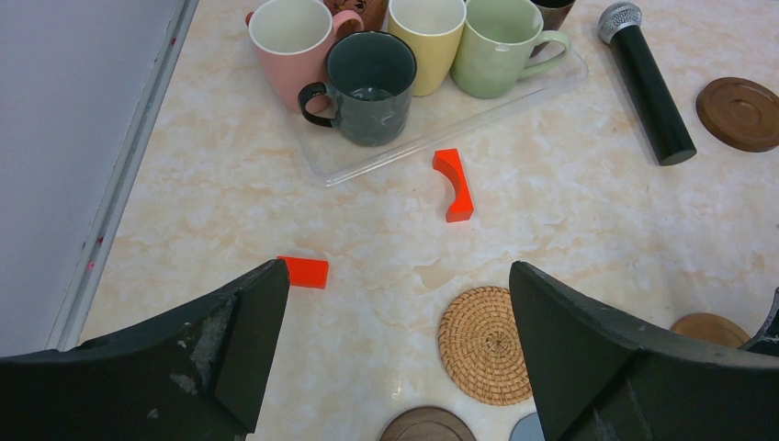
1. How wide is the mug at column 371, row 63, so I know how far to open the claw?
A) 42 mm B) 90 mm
B)
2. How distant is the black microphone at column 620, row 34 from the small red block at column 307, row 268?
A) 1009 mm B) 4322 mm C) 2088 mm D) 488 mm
D)
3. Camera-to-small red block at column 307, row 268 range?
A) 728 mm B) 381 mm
B)
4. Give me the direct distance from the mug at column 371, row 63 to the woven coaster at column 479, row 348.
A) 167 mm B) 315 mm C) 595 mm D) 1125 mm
B)
